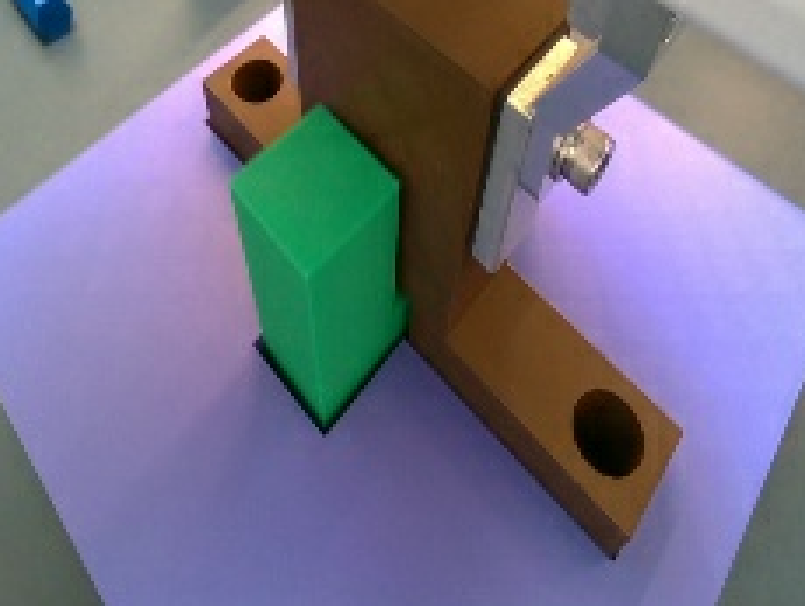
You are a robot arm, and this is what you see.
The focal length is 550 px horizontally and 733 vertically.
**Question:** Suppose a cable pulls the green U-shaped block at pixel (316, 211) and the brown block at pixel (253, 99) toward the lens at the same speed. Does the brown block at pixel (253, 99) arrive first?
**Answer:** No.

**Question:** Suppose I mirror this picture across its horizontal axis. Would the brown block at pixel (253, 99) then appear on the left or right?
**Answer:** Left.

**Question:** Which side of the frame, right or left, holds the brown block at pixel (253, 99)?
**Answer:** Left.

